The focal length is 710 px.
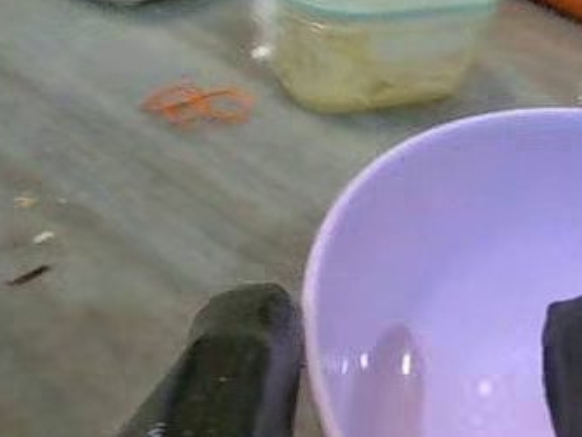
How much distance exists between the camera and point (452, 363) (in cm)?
14.8

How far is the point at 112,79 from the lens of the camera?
272 mm

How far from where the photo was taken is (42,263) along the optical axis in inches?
7.38

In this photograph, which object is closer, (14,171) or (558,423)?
(558,423)

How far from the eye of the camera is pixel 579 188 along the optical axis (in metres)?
0.157

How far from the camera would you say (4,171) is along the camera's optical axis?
0.220 m

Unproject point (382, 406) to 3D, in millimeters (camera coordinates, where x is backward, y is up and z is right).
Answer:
(-133, -36, 18)

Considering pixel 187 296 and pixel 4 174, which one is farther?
pixel 4 174

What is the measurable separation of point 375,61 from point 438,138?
118 mm

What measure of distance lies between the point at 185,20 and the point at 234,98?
72 millimetres

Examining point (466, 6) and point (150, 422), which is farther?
point (466, 6)

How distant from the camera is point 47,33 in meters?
0.299

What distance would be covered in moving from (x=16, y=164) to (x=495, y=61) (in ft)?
0.653

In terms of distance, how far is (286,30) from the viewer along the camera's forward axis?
0.819 feet

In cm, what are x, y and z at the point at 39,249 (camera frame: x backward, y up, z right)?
(-19.2, -0.9, -6.6)

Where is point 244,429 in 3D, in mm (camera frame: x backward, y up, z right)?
(-64, -19, -4)

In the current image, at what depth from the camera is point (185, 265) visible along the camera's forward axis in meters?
0.190

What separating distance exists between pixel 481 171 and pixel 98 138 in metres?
0.137

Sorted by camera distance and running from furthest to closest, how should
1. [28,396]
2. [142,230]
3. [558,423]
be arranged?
1. [142,230]
2. [28,396]
3. [558,423]

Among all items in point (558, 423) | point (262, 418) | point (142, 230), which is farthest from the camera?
point (142, 230)

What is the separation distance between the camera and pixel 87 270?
18.6 cm

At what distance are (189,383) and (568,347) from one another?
0.160 feet

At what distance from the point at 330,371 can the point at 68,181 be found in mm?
136
